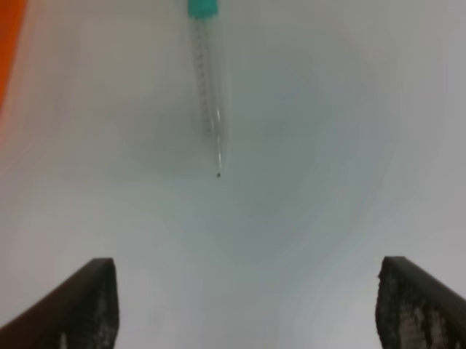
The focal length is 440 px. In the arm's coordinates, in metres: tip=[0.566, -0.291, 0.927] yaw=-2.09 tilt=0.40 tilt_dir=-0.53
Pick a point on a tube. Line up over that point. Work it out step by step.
Tube: at (208, 81)
Spot straight below the gripper: (237, 221)
Error right in the picture ≈ -0.020 m
Error up in the picture ≈ 0.101 m
Picture right, in the arm's axes = (cos(yaw), sin(yaw)) = (cos(-2.09), sin(-2.09)) = (-0.496, -0.868)
Picture up, in the arm's axes = (-sin(yaw), cos(yaw)) = (0.868, -0.496)
Move = error right × picture right + error up × picture up = -0.020 × (-0.496, -0.868) + 0.101 × (0.868, -0.496) = (0.098, -0.033) m
Target = tip + move = (0.566, -0.291) + (0.098, -0.033) = (0.664, -0.324) m
Length of the move = √(0.098² + (-0.033)²) = 0.103 m
Already lined up (within 0.02 m)? 0.103 ≥ 0.02, so no
